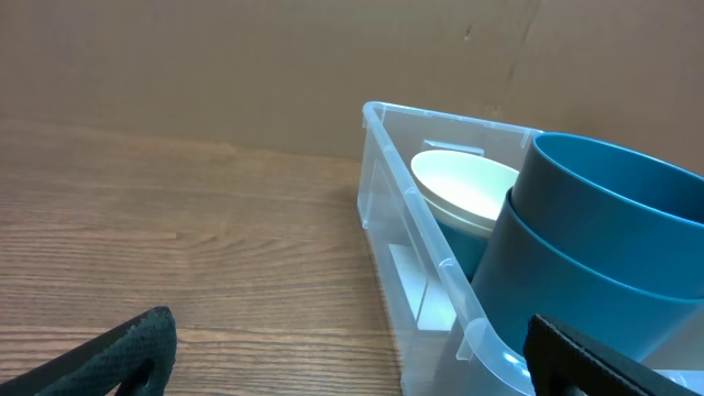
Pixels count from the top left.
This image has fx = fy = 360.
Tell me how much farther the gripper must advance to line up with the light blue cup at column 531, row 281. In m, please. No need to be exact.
0.06 m
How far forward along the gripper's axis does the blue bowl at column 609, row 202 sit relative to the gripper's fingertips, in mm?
48 mm
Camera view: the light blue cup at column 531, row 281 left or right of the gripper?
right
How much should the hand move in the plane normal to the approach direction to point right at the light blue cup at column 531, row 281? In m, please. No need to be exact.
right: 0.08 m and down: 0.03 m
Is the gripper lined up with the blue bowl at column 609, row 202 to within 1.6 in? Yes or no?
no
